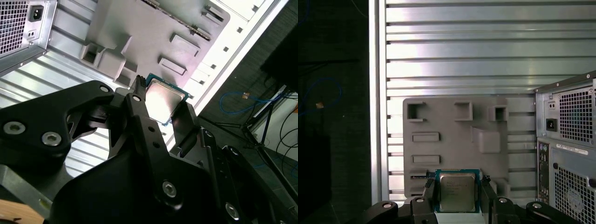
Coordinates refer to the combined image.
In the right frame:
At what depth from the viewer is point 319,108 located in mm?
1244

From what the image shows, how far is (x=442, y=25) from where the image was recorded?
0.396 meters

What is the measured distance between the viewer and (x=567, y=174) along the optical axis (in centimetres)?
28.6

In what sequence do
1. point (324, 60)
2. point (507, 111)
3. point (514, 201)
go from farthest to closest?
1. point (324, 60)
2. point (514, 201)
3. point (507, 111)

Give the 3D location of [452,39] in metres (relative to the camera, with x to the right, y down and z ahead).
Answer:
(0.012, -0.162, 0.396)

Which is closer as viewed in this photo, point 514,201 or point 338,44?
point 514,201

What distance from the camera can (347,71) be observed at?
1.245 m

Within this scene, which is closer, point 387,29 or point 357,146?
point 387,29

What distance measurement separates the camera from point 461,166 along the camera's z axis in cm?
38.6

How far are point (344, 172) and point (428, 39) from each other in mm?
1195

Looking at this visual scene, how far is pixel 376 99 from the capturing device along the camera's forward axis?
1.304 feet

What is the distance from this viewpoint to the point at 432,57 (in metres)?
0.396

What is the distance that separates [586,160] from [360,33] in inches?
55.08

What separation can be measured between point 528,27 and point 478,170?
0.366 metres

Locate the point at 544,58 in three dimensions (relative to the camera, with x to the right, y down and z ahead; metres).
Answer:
(0.214, -0.122, 0.397)

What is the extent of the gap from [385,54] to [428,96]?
0.424 ft

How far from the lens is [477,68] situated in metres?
0.395

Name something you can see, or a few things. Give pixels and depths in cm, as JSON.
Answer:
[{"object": "grey tray", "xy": [452, 121], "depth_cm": 38.7}, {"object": "table", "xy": [461, 46], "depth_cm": 39.6}, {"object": "cpu", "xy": [457, 187], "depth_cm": 15.1}]
